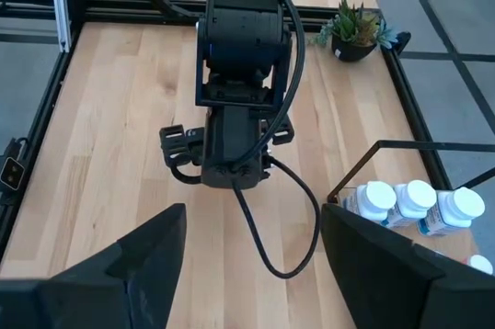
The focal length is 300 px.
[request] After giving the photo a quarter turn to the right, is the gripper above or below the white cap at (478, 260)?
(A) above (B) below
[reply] A
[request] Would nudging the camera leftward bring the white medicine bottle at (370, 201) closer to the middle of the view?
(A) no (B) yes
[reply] A
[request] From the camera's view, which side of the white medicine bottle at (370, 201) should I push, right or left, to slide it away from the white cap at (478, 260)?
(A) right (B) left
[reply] A
